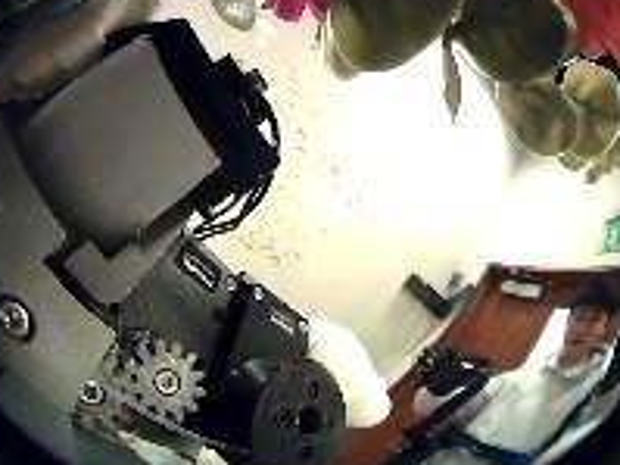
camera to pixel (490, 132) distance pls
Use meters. 1.58
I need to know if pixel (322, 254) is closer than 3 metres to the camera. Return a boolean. True
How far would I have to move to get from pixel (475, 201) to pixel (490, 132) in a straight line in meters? 0.63
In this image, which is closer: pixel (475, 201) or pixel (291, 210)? pixel (291, 210)
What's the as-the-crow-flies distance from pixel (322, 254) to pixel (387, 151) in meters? 0.70
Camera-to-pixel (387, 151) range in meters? 1.35
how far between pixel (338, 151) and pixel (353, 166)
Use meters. 0.13
